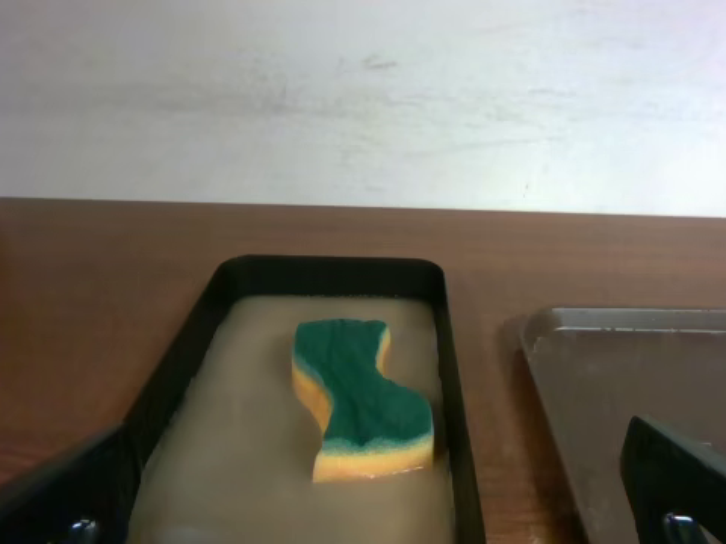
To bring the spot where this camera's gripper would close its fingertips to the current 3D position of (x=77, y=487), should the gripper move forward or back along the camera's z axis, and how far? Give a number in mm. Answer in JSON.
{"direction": "back", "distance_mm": 19}

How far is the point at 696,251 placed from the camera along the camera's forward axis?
1.714 feet

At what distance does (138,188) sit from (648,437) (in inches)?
26.21

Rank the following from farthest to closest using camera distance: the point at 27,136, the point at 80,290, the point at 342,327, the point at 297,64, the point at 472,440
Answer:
the point at 27,136, the point at 297,64, the point at 80,290, the point at 342,327, the point at 472,440

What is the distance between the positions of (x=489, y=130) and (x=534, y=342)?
28.6 cm

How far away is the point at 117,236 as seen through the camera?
562 millimetres

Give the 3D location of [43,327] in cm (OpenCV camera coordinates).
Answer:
(-26.5, 4.6, 41.6)

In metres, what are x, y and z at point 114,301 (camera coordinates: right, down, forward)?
(-0.223, 0.027, 0.449)

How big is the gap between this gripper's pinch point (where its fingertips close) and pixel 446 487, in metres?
0.206

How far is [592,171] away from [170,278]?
49.2 centimetres

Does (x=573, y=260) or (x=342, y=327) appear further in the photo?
(x=573, y=260)

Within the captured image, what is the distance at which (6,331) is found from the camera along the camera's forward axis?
413 millimetres

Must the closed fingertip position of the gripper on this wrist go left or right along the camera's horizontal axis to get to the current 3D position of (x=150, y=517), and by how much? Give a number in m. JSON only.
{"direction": "left", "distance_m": 0.114}

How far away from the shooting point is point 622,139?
0.561 meters

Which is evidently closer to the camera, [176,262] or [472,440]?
[472,440]

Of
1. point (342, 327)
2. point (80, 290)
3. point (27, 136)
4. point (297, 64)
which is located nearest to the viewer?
point (342, 327)

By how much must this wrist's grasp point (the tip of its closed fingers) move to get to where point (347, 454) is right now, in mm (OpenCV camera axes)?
(-11, 65, 172)

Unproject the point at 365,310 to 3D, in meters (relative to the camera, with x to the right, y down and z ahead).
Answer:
(0.003, 0.033, 0.424)

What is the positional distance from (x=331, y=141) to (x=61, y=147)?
1.114ft

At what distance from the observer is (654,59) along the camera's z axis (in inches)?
20.33

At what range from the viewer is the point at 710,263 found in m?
0.499

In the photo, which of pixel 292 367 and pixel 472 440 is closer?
pixel 472 440

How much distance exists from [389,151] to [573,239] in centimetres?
23.9

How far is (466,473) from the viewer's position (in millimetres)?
257

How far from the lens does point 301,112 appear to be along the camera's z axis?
577 mm

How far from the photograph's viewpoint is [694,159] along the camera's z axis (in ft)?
1.854

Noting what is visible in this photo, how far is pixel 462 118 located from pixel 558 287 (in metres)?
0.231
